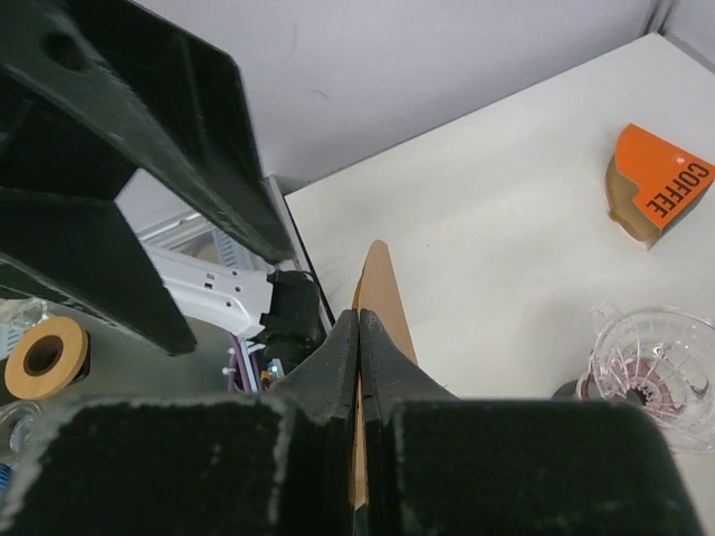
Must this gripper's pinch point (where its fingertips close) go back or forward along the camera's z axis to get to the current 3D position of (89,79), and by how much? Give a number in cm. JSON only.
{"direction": "back", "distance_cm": 3.8}

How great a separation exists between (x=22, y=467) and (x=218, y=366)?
60.6 cm

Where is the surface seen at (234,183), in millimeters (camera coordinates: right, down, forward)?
(-42, -28, 142)

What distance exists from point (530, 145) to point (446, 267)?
0.825 feet

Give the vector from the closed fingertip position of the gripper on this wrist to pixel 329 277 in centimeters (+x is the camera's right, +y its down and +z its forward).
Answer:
(-4.7, -0.7, 48.9)

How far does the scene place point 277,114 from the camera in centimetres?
65.9

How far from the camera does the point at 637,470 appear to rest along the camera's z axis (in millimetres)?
30

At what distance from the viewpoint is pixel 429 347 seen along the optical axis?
0.563 meters

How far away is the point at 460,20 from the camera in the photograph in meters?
0.640

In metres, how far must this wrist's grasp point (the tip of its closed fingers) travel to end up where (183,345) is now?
0.070

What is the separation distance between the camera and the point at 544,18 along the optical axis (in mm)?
685

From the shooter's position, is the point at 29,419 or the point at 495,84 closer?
the point at 29,419

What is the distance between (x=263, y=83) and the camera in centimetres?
60.9

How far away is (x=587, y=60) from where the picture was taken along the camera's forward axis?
78.8 centimetres

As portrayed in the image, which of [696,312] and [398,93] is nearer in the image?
[696,312]

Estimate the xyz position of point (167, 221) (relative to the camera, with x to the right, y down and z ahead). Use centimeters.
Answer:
(-33.5, -8.4, 74.6)

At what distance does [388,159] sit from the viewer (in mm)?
723

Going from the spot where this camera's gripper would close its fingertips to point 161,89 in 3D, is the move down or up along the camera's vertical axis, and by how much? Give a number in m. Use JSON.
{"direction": "up", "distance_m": 0.075}

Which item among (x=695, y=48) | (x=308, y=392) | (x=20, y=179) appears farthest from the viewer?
(x=695, y=48)

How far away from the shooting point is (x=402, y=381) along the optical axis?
0.086m

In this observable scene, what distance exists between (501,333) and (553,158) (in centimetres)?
29.8

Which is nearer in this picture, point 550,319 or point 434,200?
point 550,319

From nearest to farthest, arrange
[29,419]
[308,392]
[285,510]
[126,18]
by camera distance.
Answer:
[285,510] → [308,392] → [126,18] → [29,419]

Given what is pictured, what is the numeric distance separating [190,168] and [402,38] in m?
0.601

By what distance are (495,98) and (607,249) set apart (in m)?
0.360

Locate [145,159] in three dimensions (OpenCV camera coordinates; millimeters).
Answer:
(-61, -32, 123)

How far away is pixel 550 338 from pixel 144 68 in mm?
523
